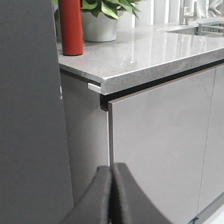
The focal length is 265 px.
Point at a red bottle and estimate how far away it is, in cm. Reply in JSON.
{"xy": [70, 19], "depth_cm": 82.5}
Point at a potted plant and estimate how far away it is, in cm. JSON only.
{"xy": [101, 8], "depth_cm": 96.1}
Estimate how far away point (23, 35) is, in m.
0.464
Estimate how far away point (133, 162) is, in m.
0.819
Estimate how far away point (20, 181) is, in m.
0.537
